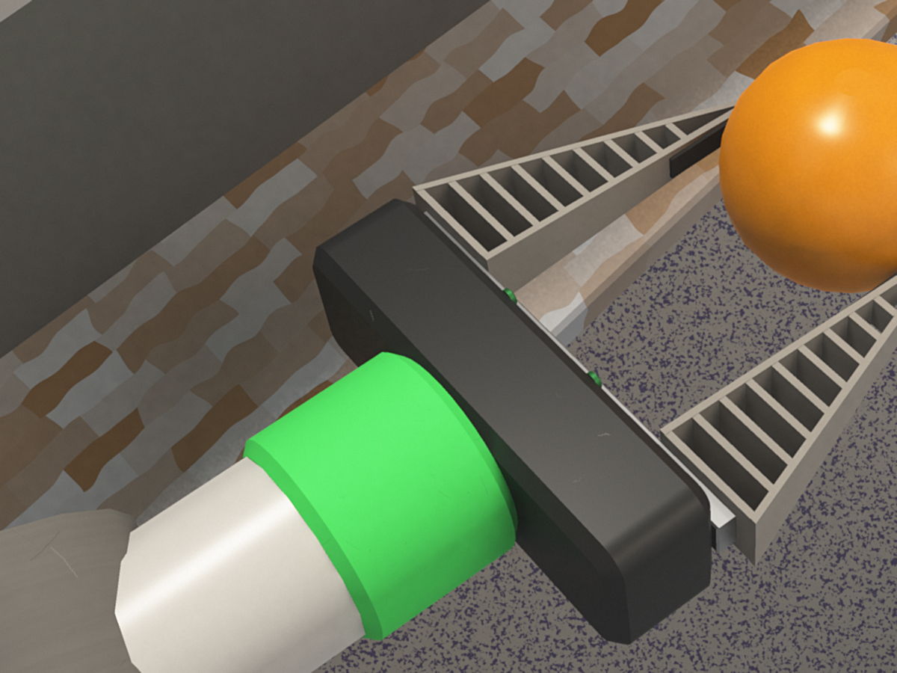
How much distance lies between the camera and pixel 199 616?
0.407m

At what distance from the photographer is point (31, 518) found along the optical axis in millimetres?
564

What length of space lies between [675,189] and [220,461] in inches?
6.78

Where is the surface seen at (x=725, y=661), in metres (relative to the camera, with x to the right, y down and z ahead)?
(0.185, 0.218, 1.221)

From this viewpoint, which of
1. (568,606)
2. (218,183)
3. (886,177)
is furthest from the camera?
(568,606)

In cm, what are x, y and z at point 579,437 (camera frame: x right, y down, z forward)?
(3.0, 2.4, 42.4)

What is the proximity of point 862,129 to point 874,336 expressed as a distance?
2.03 inches

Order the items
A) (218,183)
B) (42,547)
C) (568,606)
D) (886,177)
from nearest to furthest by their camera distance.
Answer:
(42,547) → (886,177) → (218,183) → (568,606)

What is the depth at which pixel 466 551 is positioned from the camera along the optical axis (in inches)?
16.90

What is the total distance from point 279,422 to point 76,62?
0.110 metres

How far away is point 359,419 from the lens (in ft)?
1.395

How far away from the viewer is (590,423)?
426mm

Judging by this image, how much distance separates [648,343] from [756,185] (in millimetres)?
827

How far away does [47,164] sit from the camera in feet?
1.636

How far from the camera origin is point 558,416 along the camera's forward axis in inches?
16.85

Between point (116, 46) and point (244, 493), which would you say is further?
point (116, 46)

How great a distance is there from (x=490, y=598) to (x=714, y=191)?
66.7 centimetres

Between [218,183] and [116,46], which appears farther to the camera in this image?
[218,183]

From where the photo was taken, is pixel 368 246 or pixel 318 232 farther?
pixel 318 232

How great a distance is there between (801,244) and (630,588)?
108 millimetres

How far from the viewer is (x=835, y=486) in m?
1.258

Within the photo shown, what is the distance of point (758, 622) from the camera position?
1229 millimetres

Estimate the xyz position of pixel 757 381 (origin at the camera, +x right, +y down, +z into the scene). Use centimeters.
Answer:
(7.6, 1.1, 44.6)
